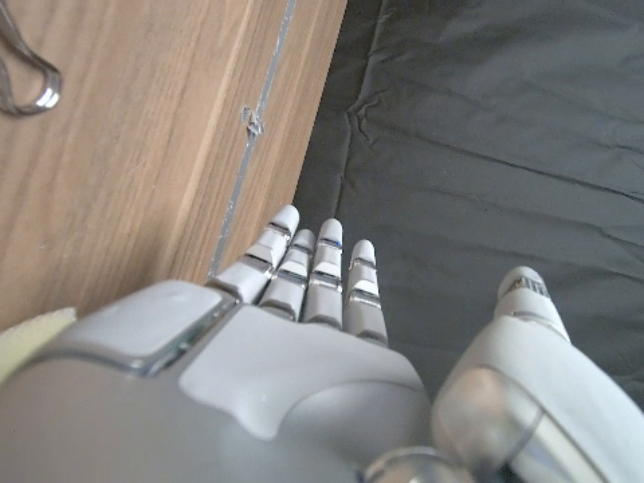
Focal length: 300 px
### What distance separates the surface at [503, 65] from the camera? [centimeters]
61 cm

### So how far away from us is the surface at [350, 238] in this picture? [centimeters]
58 cm

### The surface at [108, 164] is how far from the camera? [centimeters]
16 cm

### For my depth test, please say which of the surface at [349, 138] and the surface at [70, 105] is the farther object.
the surface at [349, 138]

